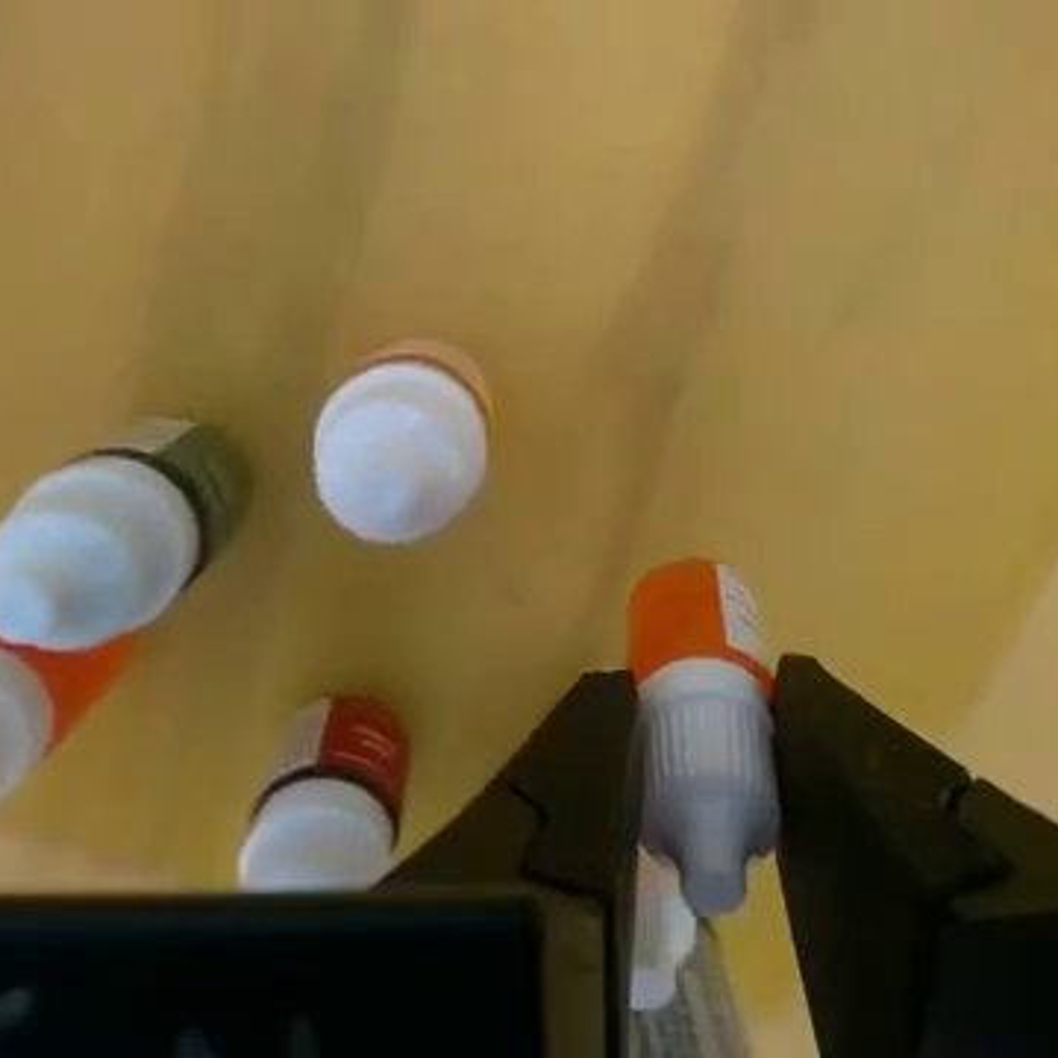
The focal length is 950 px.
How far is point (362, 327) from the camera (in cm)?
12.2
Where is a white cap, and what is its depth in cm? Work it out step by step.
Pixel: (89, 553)
Opposite edges: (6, 640), (166, 480)
Span in pixels = sqrt((166 - 6)^2 + (640 - 480)^2) = 226 px
Physical span ≈ 2.2 cm
Distance = focal length * physical span / span in pixels = 950 * 2.2 / 226 = 9.2 cm
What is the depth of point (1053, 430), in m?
0.14
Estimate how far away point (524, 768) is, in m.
0.08
